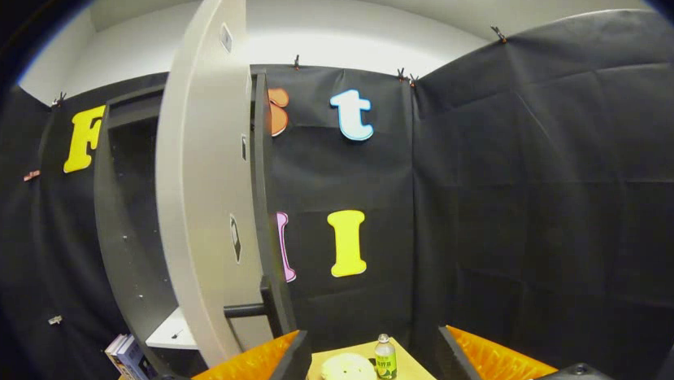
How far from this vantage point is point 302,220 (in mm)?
1028

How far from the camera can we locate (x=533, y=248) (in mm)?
627

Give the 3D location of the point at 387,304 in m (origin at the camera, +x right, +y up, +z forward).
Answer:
(0.222, -0.609, 1.092)

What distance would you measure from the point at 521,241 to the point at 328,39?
1.331m

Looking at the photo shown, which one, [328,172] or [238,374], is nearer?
[238,374]

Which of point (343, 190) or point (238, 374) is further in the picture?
point (343, 190)

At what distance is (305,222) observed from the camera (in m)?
1.030

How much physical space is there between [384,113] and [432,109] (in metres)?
0.222

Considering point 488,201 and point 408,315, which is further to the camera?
point 408,315

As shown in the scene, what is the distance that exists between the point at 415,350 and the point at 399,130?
4.196ft

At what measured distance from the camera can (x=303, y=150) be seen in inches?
41.15

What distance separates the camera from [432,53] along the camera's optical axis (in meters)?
1.286

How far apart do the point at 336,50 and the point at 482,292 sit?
4.609ft

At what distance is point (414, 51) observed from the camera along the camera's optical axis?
1.254 m

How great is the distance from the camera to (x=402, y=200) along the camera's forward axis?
3.786 ft

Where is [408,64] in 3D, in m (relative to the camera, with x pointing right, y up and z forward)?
(0.355, 0.792, 1.231)

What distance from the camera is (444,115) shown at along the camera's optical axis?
101.2 cm
